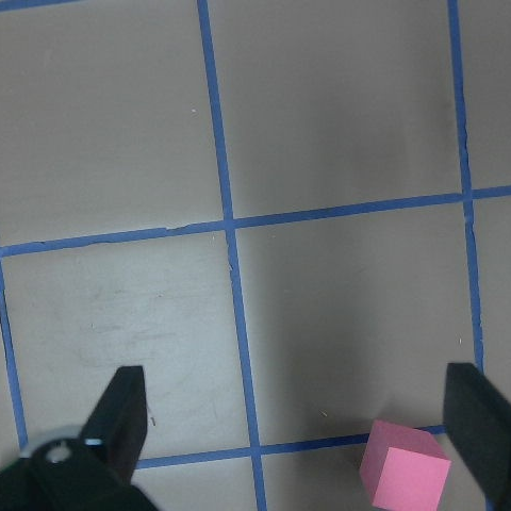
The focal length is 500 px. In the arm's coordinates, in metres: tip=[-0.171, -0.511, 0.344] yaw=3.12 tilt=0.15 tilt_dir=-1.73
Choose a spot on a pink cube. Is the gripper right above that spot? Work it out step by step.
Pink cube: at (405, 463)
Going straight down, the gripper lands at: (271, 271)
Offset right in the image ≈ 0.118 m
Offset up in the image ≈ -0.171 m
Image right, in the arm's axes = (cos(yaw), sin(yaw)) = (cos(3.12), sin(3.12)) = (-1.000, 0.022)
Image up, in the arm's axes = (-sin(yaw), cos(yaw)) = (-0.022, -1.000)
Move = offset right * image right + offset up * image up = 0.118 * (-1.000, 0.022) + (-0.171) * (-0.022, -1.000) = (-0.114, 0.174) m
Target = tip + move = (-0.171, -0.511) + (-0.114, 0.174) = (-0.285, -0.337) m
Length of the move = sqrt((-0.114)^2 + 0.174^2) = 0.208 m
Lined up (within 0.02 m)? 0.208 >= 0.02, so no
